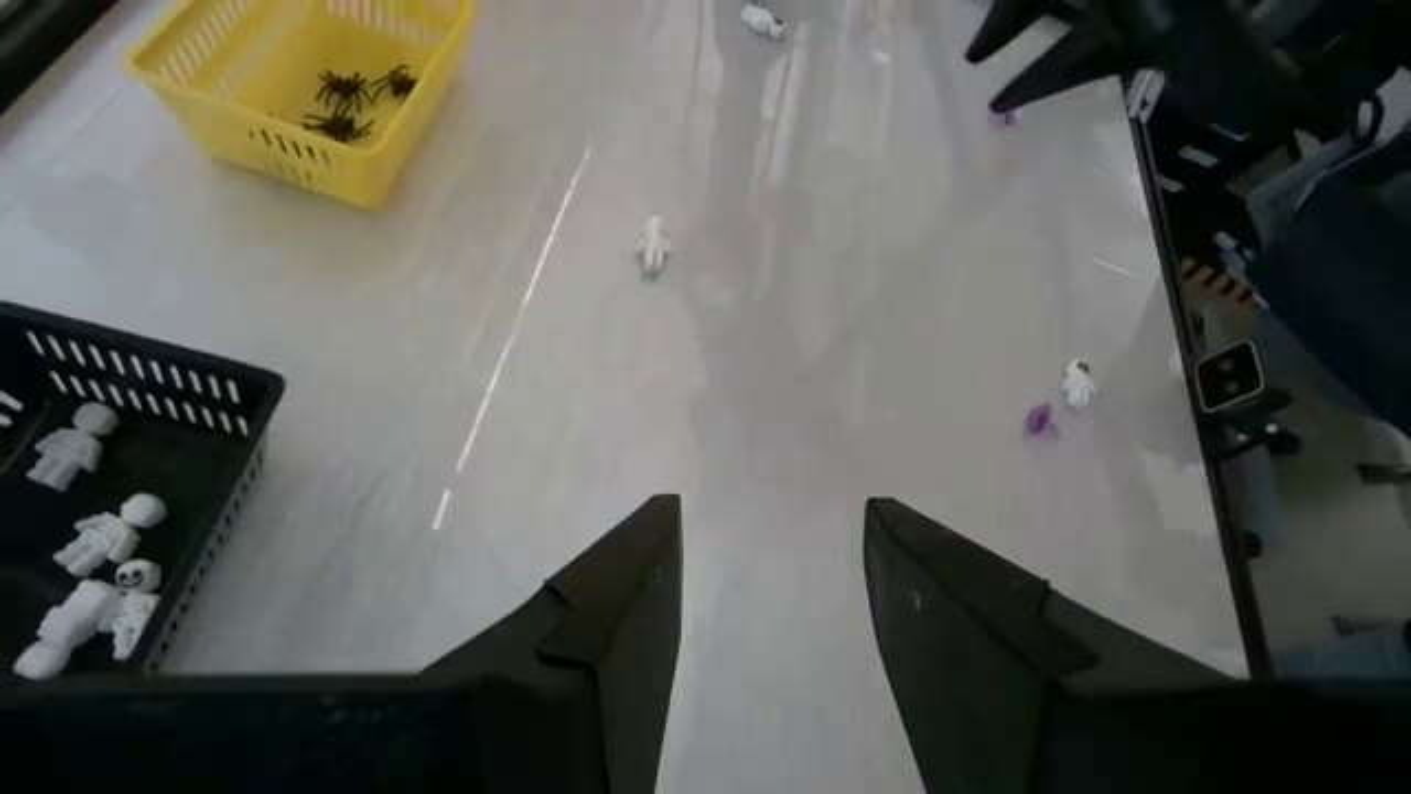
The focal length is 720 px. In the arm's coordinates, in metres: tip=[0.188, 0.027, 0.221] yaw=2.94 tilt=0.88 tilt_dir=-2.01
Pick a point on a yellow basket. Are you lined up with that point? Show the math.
Yellow basket: at (232, 58)
Spot straight below the gripper: (591, 698)
Gap right in the picture ~ -0.213 m
Gap up in the picture ~ 0.298 m
Picture right, in the arm's axes = (cos(yaw), sin(yaw)) = (cos(2.94), sin(2.94)) = (-0.980, 0.200)
Picture up, in the arm's axes = (-sin(yaw), cos(yaw)) = (-0.200, -0.980)
Move = gap right * picture right + gap up * picture up = -0.213 * (-0.980, 0.200) + 0.298 * (-0.200, -0.980) = (0.149, -0.335) m
New position = tip + move = (0.188, 0.027) + (0.149, -0.335) = (0.337, -0.308) m
Length of the move = sqrt(0.149**2 + (-0.335)**2) = 0.367 m
Lined up (within 0.02 m)? 0.367 >= 0.02, so no
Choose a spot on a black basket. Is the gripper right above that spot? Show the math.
Black basket: at (192, 400)
Spot straight below the gripper: (591, 698)
Gap right in the picture ~ -0.172 m
Gap up in the picture ~ 0.102 m
Picture right, in the arm's axes = (cos(yaw), sin(yaw)) = (cos(2.94), sin(2.94)) = (-0.980, 0.200)
Picture up, in the arm's axes = (-sin(yaw), cos(yaw)) = (-0.200, -0.980)
Move = gap right * picture right + gap up * picture up = -0.172 * (-0.980, 0.200) + 0.102 * (-0.200, -0.980) = (0.148, -0.134) m
New position = tip + move = (0.188, 0.027) + (0.148, -0.134) = (0.336, -0.107) m
Length of the move = sqrt(0.148**2 + (-0.134)**2) = 0.200 m
Lined up (within 0.02 m)? 0.200 >= 0.02, so no
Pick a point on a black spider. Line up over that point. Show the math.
Black spider: at (393, 80)
Spot straight below the gripper: (591, 698)
Gap right in the picture ~ -0.143 m
Gap up in the picture ~ 0.329 m
Picture right, in the arm's axes = (cos(yaw), sin(yaw)) = (cos(2.94), sin(2.94)) = (-0.980, 0.200)
Picture up, in the arm's axes = (-sin(yaw), cos(yaw)) = (-0.200, -0.980)
Move = gap right * picture right + gap up * picture up = -0.143 * (-0.980, 0.200) + 0.329 * (-0.200, -0.980) = (0.074, -0.351) m
New position = tip + move = (0.188, 0.027) + (0.074, -0.351) = (0.262, -0.324) m
Length of the move = sqrt(0.074**2 + (-0.351)**2) = 0.359 m
Lined up before moving (within 0.02 m)? 0.359 >= 0.02, so no
